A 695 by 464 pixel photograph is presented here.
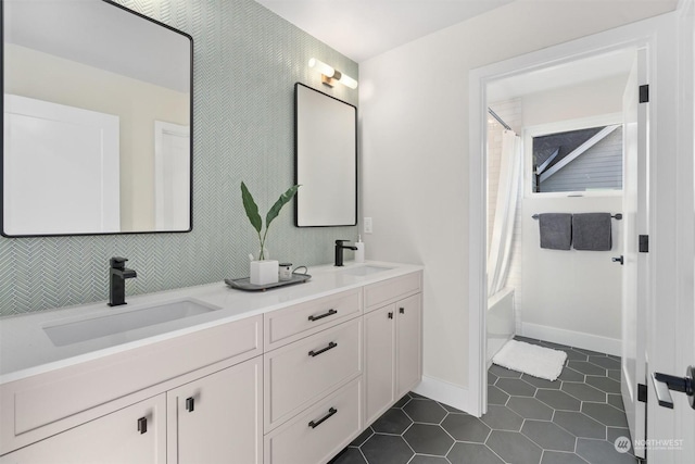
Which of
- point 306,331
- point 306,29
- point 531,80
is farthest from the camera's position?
point 531,80

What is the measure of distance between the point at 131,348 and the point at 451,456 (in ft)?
5.30

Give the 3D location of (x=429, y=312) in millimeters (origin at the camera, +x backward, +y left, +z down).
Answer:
(-2377, -568, 557)

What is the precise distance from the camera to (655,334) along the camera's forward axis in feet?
5.26

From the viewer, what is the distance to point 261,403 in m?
1.31

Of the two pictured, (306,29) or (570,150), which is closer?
(306,29)

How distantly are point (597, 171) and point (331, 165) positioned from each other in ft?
8.18

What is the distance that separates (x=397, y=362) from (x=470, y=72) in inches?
73.5

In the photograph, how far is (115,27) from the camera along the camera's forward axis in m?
1.42

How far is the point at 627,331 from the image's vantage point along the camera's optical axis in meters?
2.10

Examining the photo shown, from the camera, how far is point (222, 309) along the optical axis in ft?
4.23

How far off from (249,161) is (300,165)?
394mm

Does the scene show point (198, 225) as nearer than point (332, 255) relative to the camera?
Yes

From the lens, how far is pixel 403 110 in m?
2.47

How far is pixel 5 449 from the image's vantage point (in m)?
0.77

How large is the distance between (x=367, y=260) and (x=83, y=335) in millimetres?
1839

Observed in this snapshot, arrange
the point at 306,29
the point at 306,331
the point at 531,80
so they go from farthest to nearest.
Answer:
the point at 531,80 → the point at 306,29 → the point at 306,331

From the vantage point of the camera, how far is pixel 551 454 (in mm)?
1771

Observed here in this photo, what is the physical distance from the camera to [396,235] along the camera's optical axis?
2543mm

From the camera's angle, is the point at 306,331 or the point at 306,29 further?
the point at 306,29

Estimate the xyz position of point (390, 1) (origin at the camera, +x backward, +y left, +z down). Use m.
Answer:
(-1.97, -0.25, -1.32)

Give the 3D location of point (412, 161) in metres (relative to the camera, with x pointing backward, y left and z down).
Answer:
(-2.44, -0.46, -0.50)

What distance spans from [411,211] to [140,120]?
1.70 meters
